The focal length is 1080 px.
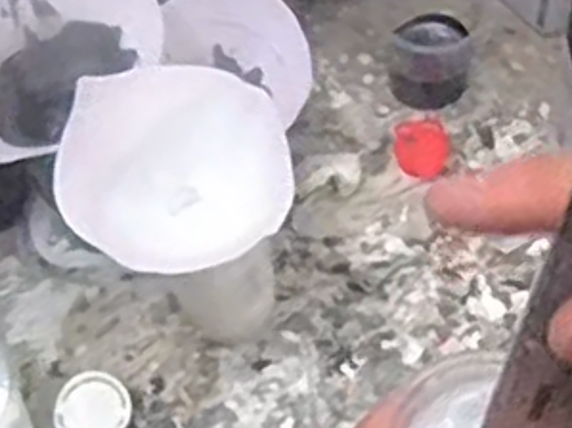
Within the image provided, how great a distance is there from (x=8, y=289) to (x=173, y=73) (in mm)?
230

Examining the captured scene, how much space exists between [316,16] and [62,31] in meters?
0.24

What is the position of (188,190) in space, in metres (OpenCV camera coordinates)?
(-0.048, -0.012, 0.534)

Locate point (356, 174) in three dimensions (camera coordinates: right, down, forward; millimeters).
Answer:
(47, -26, 715)

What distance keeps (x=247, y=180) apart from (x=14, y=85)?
167mm

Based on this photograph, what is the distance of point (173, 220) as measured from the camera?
1.739 ft

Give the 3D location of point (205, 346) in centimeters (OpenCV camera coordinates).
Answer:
(-4.9, 8.0, 66.3)

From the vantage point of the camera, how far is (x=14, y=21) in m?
0.59

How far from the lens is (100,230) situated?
52.0cm

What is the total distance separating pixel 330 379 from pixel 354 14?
29.0cm

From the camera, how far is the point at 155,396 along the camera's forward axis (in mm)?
654

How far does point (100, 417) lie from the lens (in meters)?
0.64

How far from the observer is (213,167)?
0.54 m

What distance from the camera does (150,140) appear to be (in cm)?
53.8

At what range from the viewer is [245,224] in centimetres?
53.2

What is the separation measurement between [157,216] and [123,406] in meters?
0.16

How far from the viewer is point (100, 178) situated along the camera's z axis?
1.728 ft

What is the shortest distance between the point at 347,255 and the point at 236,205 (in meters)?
0.17
